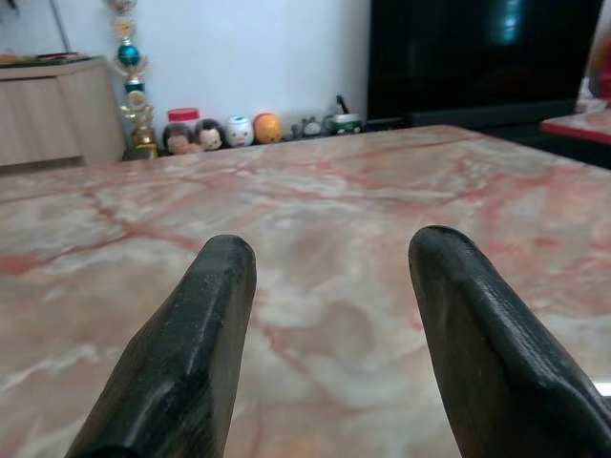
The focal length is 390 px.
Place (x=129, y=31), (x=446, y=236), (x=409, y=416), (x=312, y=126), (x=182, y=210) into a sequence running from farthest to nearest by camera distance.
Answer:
(x=312, y=126) > (x=129, y=31) > (x=182, y=210) > (x=409, y=416) > (x=446, y=236)

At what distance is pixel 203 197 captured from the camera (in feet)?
1.754

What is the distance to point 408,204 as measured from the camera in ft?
1.585

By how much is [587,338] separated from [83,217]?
1.774 feet

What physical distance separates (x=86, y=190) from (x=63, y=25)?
0.860 m

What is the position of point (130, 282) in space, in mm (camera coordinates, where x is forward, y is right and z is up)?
(351, -162, -47)

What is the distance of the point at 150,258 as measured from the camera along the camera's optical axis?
0.390m

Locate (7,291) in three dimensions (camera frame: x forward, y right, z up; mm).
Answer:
(350, -273, -54)

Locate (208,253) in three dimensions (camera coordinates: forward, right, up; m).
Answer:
(0.091, -0.023, -0.005)

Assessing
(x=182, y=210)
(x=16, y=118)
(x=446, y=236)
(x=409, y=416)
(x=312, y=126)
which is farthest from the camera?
(x=312, y=126)

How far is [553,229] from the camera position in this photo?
1.336ft

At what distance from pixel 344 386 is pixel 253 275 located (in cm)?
16.3

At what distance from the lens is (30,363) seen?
268 millimetres

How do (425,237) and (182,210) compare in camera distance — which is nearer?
(425,237)

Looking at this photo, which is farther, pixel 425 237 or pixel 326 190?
pixel 326 190

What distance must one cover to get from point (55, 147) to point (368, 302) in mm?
750

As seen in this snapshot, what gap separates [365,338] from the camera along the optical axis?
27.3 centimetres

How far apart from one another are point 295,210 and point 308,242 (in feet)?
0.284

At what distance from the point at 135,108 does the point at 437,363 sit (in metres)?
1.303

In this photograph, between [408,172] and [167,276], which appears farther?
[408,172]

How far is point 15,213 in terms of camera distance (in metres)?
0.516

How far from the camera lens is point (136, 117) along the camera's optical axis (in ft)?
3.947

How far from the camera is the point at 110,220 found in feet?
1.570
